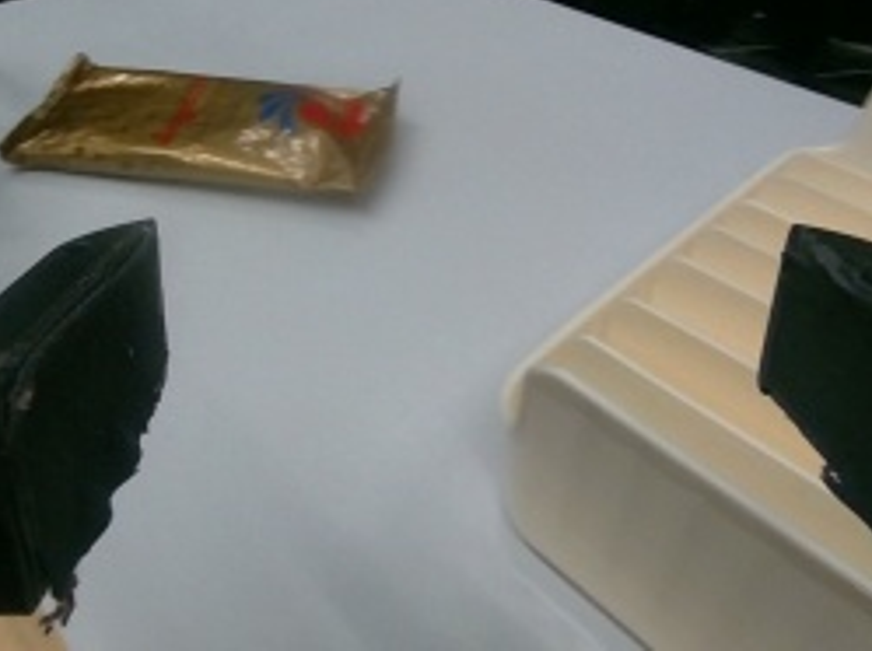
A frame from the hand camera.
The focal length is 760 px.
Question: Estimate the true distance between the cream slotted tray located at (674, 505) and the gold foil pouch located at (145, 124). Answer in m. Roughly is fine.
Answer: 0.32 metres

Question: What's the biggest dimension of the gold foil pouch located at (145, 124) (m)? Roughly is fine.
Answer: 0.19 metres

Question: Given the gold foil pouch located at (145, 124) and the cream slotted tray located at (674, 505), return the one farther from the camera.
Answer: the gold foil pouch

